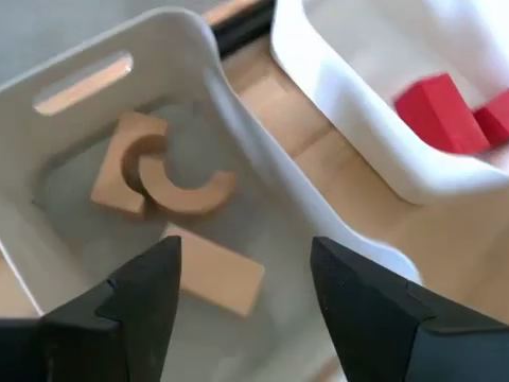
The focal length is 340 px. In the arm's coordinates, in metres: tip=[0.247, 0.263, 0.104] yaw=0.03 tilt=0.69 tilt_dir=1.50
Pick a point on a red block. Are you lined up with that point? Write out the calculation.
Red block: at (507, 116)
Going straight down, the gripper lands at: (226, 281)
Gap right in the image ≈ 0.202 m
Gap up in the image ≈ 0.114 m
Image right, in the arm's axes = (cos(yaw), sin(yaw)) = (cos(0.03), sin(0.03)) = (1.000, 0.030)
Image up, in the arm's axes = (-sin(yaw), cos(yaw)) = (-0.030, 1.000)
Move = gap right × image right + gap up × image up = 0.202 × (1.000, 0.030) + 0.114 × (-0.030, 1.000) = (0.199, 0.120) m
Goal = tip + move = (0.247, 0.263) + (0.199, 0.120) = (0.446, 0.383) m
Length of the move = √(0.199² + 0.120²) = 0.232 m
Lined up (within 0.02 m)? 0.232 ≥ 0.02, so no
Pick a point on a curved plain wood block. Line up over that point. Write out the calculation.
Curved plain wood block: at (187, 202)
Going straight down, the gripper lands at: (226, 281)
Gap right in the image ≈ -0.024 m
Gap up in the image ≈ 0.046 m
Image right, in the arm's axes = (cos(yaw), sin(yaw)) = (cos(0.03), sin(0.03)) = (1.000, 0.030)
Image up, in the arm's axes = (-sin(yaw), cos(yaw)) = (-0.030, 1.000)
Move = gap right × image right + gap up × image up = -0.024 × (1.000, 0.030) + 0.046 × (-0.030, 1.000) = (-0.025, 0.045) m
Goal = tip + move = (0.247, 0.263) + (-0.025, 0.045) = (0.222, 0.308) m
Length of the move = √((-0.025)² + 0.045²) = 0.051 m
Already lined up (within 0.02 m)? 0.051 ≥ 0.02, so no
